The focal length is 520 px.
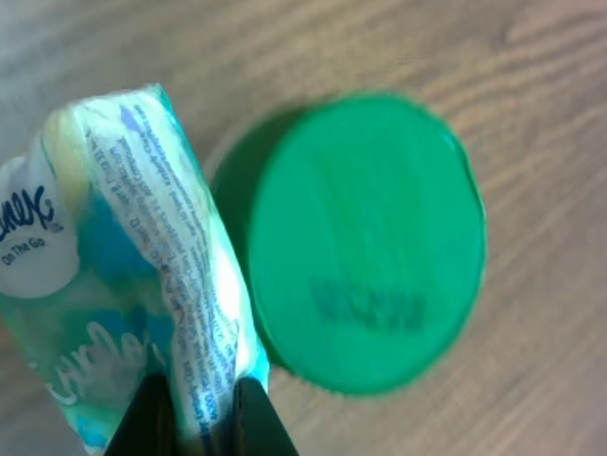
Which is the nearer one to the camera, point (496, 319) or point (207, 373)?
point (207, 373)

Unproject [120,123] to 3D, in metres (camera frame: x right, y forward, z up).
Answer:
(-0.029, 0.079, 0.017)

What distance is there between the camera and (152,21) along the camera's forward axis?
0.17 m

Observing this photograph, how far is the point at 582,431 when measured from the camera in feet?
1.05

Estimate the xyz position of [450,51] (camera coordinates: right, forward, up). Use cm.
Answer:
(6.6, 24.7, 8.0)

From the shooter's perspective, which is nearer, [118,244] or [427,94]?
[118,244]

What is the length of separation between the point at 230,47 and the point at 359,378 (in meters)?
0.12

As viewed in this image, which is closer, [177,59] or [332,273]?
[332,273]

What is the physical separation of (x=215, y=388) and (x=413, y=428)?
188mm

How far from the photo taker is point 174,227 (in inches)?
3.17

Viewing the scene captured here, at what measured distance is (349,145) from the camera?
0.11 meters

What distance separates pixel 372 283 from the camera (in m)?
0.12

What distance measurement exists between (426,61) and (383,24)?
1.10 inches

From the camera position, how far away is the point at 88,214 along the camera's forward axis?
0.259 feet

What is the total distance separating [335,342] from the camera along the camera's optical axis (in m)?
0.11

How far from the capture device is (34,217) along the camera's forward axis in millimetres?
83

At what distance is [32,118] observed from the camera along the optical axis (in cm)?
14.5

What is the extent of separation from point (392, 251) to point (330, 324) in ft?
0.07

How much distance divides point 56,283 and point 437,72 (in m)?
0.20

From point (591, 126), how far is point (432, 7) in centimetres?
13.2

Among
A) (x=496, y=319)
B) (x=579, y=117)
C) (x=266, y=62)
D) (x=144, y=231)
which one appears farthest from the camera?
(x=579, y=117)

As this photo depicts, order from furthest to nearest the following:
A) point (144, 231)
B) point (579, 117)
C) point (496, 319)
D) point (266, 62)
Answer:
1. point (579, 117)
2. point (496, 319)
3. point (266, 62)
4. point (144, 231)

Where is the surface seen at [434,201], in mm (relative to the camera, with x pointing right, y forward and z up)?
(29, 123, 6)
